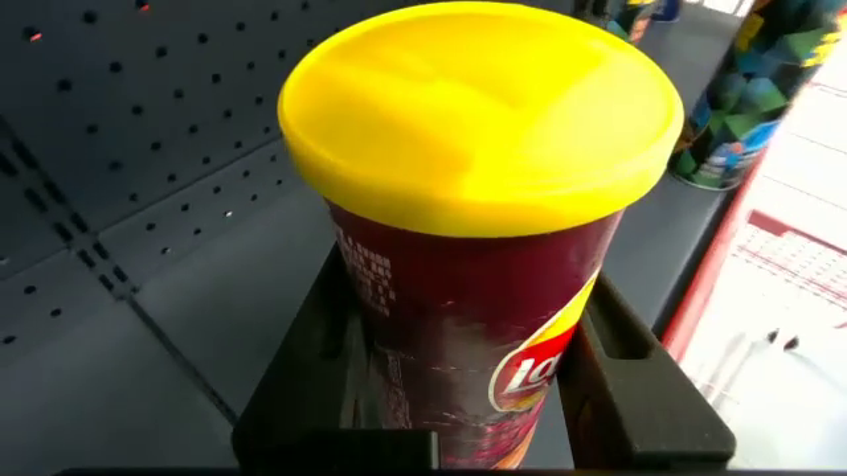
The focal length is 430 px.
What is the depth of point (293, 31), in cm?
30.6
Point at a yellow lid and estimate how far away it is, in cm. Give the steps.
Location: (481, 119)
Edge pixels: (281, 119), (682, 119)
Apparent span = 682 - 281 = 401 px
Real span ~ 6.0 cm
Depth = focal length * real span / apparent span = 430 * 6.0 / 401 = 6.4 cm
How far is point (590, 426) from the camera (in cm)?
7.9
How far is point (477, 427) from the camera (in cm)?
9.9
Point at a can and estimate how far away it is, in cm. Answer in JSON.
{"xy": [466, 169], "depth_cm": 5.7}
